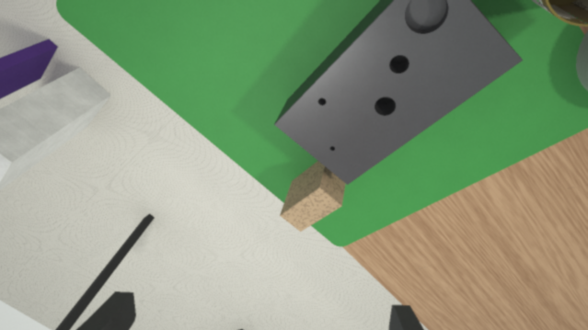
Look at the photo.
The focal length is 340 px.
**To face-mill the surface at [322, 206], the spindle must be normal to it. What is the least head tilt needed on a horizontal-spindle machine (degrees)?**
90 deg

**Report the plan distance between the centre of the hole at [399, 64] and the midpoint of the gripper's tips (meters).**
0.05 m

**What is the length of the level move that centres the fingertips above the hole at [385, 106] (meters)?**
0.05 m

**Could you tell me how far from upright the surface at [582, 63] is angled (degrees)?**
0 deg

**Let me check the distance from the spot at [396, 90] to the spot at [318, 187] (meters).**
0.13 m

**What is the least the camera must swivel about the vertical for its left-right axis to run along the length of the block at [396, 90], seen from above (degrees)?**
51 deg

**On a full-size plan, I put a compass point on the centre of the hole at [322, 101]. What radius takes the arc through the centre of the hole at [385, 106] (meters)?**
0.06 m

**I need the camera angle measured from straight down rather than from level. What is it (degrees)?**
39 deg

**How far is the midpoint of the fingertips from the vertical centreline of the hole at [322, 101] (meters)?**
0.04 m

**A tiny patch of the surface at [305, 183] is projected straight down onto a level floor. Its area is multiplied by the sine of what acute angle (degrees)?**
0 deg

